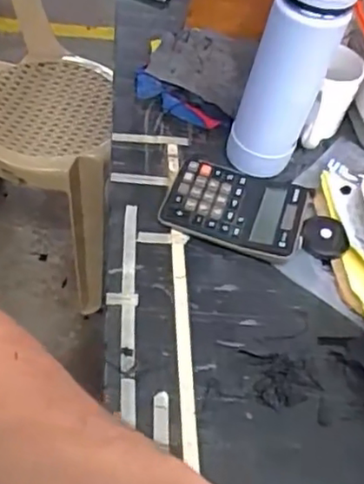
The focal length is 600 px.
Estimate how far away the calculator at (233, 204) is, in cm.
66.1
